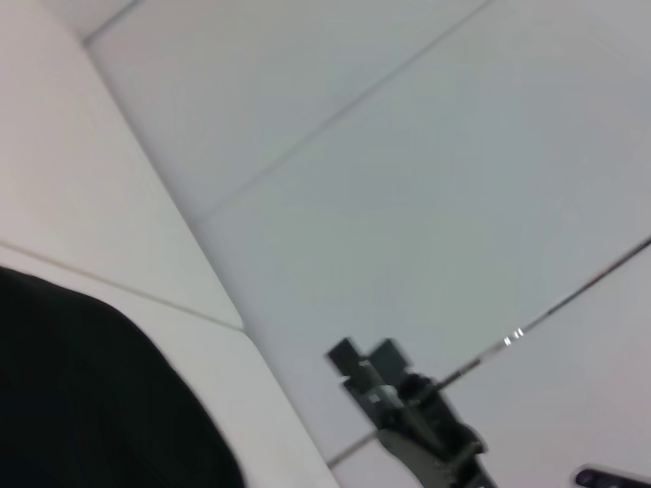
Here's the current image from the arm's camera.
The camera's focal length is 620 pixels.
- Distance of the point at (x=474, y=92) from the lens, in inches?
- 29.8 inches.
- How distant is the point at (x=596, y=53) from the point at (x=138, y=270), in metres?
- 0.567 metres.
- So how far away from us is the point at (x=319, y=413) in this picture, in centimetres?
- 73.7 centimetres.
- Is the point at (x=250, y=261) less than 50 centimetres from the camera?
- No.
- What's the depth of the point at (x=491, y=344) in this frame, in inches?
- 27.4 inches.
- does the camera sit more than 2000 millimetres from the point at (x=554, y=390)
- No.
